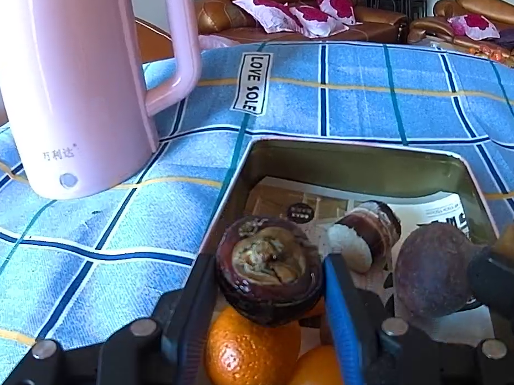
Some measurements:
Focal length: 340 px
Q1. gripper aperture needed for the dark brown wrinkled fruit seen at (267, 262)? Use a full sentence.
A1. A gripper closing on the dark brown wrinkled fruit seen at (267, 262) needs an opening of about 1.4 inches.

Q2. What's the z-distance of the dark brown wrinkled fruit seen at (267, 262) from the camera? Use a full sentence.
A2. The image puts the dark brown wrinkled fruit seen at (267, 262) at a depth of 4.2 inches.

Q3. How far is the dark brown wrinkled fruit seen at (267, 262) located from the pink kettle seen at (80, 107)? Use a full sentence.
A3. The dark brown wrinkled fruit seen at (267, 262) and the pink kettle seen at (80, 107) sit about 8.3 inches from each other.

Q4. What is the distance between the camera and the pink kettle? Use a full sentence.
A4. The depth of the pink kettle is 9.2 inches.

